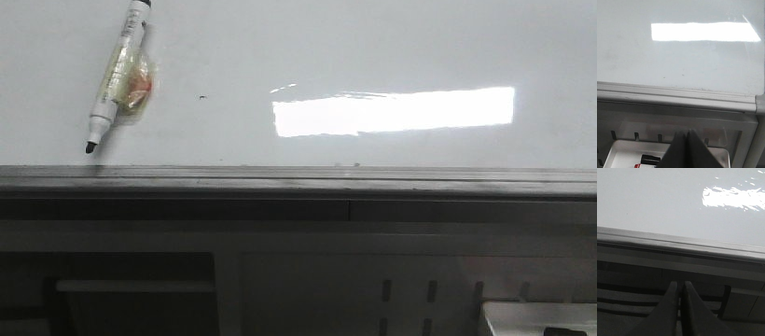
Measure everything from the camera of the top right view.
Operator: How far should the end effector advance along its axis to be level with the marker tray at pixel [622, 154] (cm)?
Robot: 18.5 cm.
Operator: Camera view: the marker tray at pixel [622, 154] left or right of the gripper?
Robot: Left, as far as I can tell.
